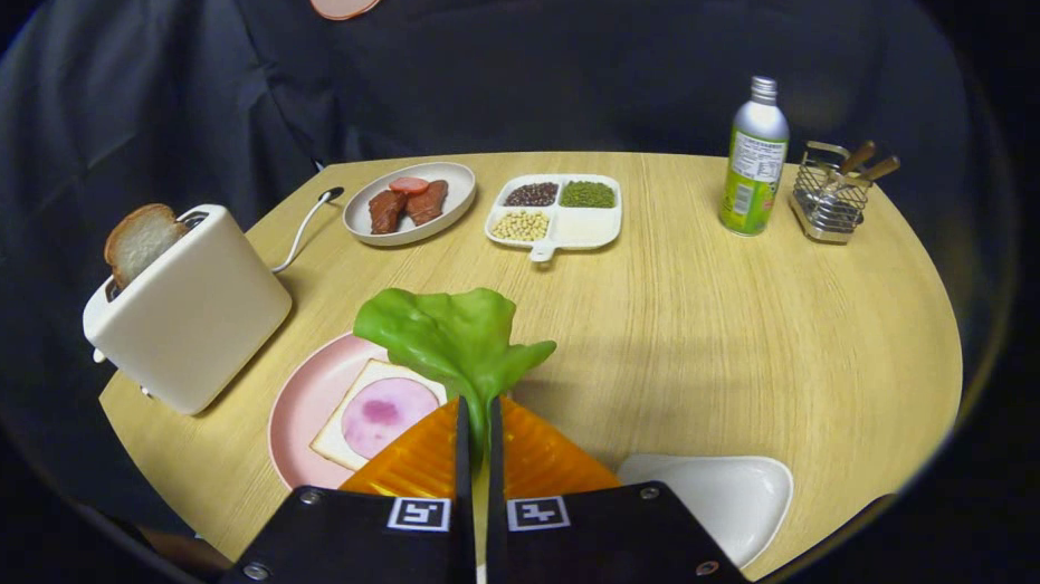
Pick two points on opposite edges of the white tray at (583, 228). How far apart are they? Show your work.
Real size ≈ 15.9 cm
Edges: (487, 218), (621, 218)
Apparent size = 621 - 487 = 134 px
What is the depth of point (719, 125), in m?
0.494
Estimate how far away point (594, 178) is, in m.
0.468
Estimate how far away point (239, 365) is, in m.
0.314
